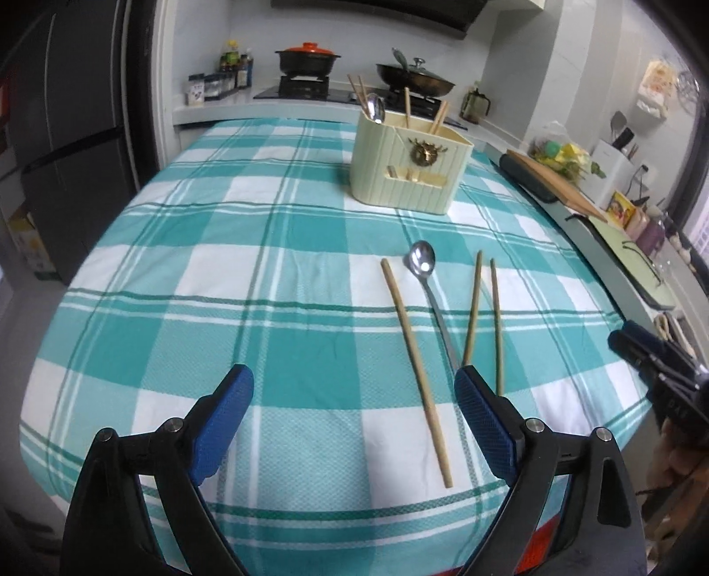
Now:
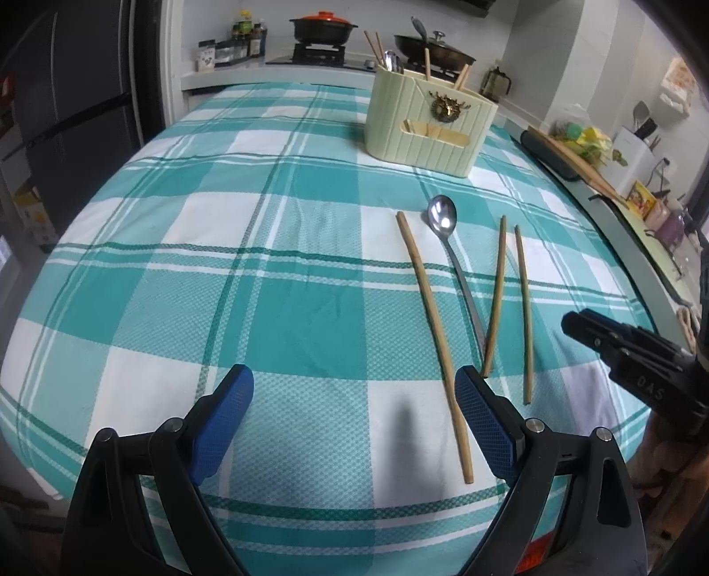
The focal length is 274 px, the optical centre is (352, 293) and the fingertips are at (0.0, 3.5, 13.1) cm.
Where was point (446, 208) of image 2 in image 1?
[425, 253]
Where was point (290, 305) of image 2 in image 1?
[295, 351]
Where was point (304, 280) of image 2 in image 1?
[305, 328]
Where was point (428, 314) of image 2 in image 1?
[410, 351]
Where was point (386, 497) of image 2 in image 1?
[382, 500]
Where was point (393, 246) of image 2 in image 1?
[379, 292]
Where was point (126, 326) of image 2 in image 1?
[152, 372]
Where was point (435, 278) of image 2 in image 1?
[416, 319]
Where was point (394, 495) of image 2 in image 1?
[388, 498]
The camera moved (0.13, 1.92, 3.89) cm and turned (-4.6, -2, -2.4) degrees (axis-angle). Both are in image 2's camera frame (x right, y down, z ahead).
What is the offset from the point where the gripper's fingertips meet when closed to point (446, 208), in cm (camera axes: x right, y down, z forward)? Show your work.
Match in image 1: (425, 253)
Lens distortion: too large to triangulate
Estimated depth ~ 24.9 cm
Right of the camera ~ 9.3 cm
Down from the camera ~ -8.3 cm
Offset = (right, down, depth) - fingertips = (9.3, -8.3, 24.9) - (0.0, 3.5, 13.1) = (9.3, -11.8, 11.8) cm
Between the fingers? no
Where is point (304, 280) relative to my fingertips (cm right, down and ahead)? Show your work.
Match in image 1: (305, 328)
Lens distortion: small
Corrected for the turn = (305, 328) rotated by (4.6, 2, 2.4) degrees = (314, 304)
Shift in y = 304 - 280 = 24 px
Pixels from centre = 304 - 293 = 11 px
Depth = (focal length * move down - pixels from centre * move ahead) / shift = (274 * 1.92 - 11 * 3.89) / 24 = (526.08 - 42.79) / 24 = 483.29 / 24 = 20.1 cm
Right of the camera = (x - centre x) * depth / focal length = (304 - 352) * 20.1 / 274 = -3.5 cm
Down from the camera = (y - centre y) * depth / focal length = (280 - 293) * 20.1 / 274 = -1.0 cm
Offset = (right, down, depth) - fingertips = (-3.5, -1.0, 20.1) - (0.0, 3.5, 13.1) = (-3.5, -4.5, 7.0) cm
Between the fingers? no
